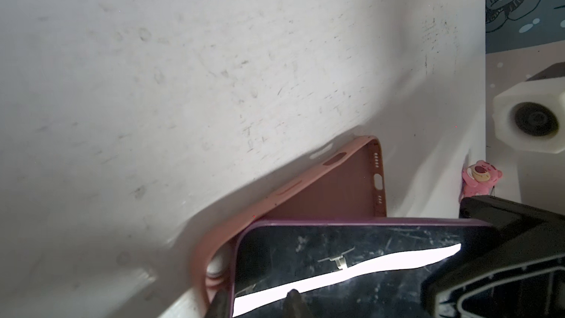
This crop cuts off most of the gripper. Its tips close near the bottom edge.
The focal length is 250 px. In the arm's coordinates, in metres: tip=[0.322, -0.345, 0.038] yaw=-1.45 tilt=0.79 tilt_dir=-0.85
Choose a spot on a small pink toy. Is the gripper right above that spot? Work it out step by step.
Small pink toy: pixel (480, 176)
Going straight down, the gripper lands at: (234, 288)
Error right in the image ≈ 0.407 m
Error up in the image ≈ 0.011 m
Image right, in the arm's axes = (cos(yaw), sin(yaw)) = (cos(-1.45), sin(-1.45)) = (0.121, -0.993)
Image up, in the arm's axes = (-sin(yaw), cos(yaw)) = (0.993, 0.121)
Move = error right × image right + error up × image up = 0.407 × (0.121, -0.993) + 0.011 × (0.993, 0.121) = (0.060, -0.403) m
Target = tip + move = (0.322, -0.345) + (0.060, -0.403) = (0.382, -0.748) m
Length of the move = √(0.060² + (-0.403)²) = 0.407 m
Lined up (within 0.02 m)? 0.407 ≥ 0.02, so no
